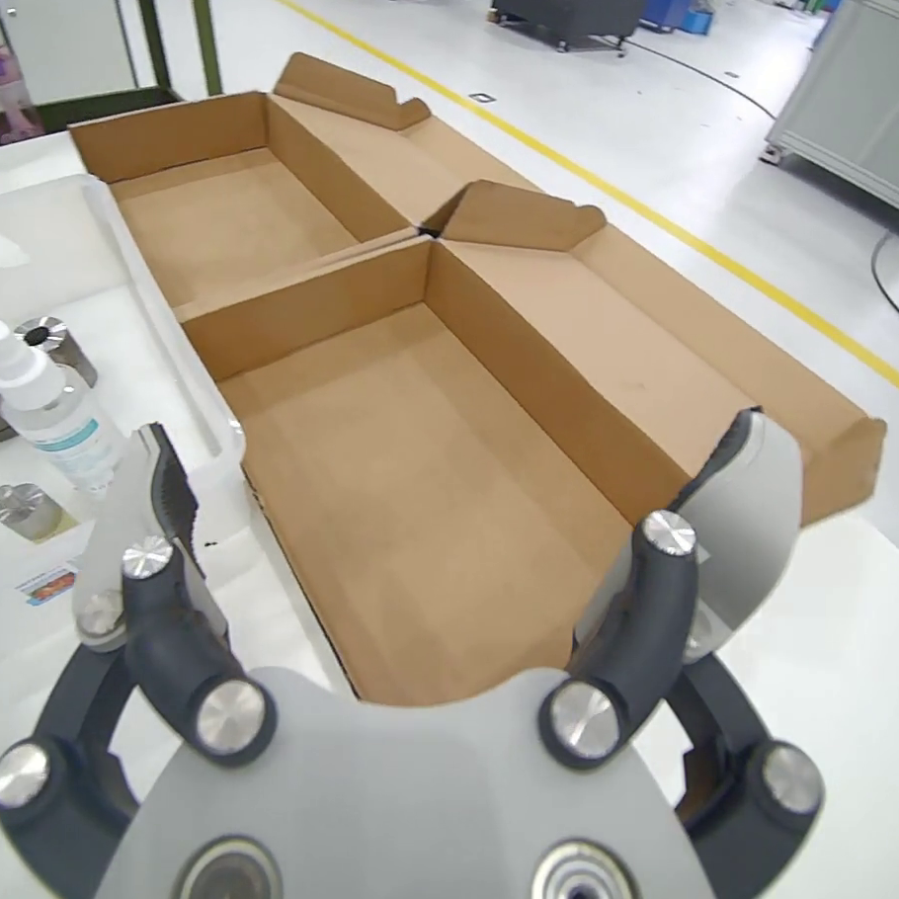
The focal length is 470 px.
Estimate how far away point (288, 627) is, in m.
0.277
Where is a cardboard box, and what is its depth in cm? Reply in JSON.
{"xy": [465, 418], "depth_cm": 37.8}
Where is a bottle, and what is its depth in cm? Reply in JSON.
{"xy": [47, 403], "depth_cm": 23.4}
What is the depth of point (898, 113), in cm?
199.3
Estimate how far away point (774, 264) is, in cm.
179.1
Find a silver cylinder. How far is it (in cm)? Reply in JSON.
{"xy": [43, 331], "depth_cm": 32.9}
